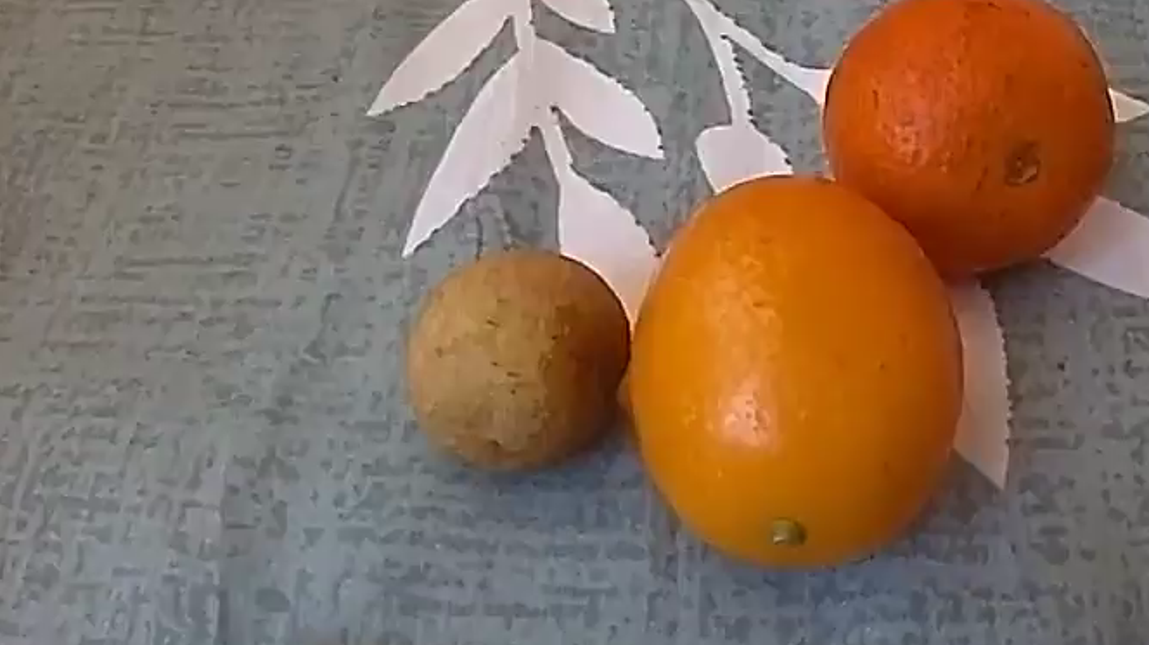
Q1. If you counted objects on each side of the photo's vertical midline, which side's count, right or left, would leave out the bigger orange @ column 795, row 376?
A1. Left

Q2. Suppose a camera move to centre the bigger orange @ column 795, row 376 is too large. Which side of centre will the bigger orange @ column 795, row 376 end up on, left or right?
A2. Left

